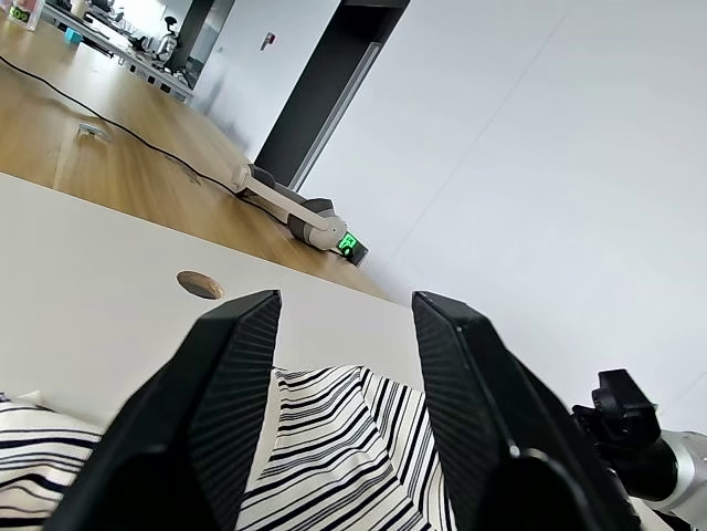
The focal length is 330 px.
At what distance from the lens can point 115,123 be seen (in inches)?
25.54

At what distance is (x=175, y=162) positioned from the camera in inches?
26.69

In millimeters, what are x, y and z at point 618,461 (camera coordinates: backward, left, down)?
(-276, -217, 147)

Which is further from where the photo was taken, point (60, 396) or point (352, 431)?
point (352, 431)

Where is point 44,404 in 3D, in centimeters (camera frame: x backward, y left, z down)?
(-17.1, 16.1, 6.2)

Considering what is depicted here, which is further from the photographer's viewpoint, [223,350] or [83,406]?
[83,406]

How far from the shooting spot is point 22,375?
176 millimetres

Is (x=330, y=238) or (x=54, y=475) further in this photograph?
(x=330, y=238)

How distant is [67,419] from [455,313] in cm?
19.2

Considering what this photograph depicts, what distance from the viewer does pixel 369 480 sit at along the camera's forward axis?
9.87 inches

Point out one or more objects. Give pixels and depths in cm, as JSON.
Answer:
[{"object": "striped cloth", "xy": [333, 444], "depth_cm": 26.0}]

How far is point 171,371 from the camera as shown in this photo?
2.38 inches

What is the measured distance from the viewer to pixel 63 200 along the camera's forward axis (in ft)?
1.093

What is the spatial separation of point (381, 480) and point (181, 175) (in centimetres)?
62.8

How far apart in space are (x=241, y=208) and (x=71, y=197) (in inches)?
14.28

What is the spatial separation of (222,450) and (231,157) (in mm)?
1117

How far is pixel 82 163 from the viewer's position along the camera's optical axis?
440 mm

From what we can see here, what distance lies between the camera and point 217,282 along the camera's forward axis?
0.380 metres
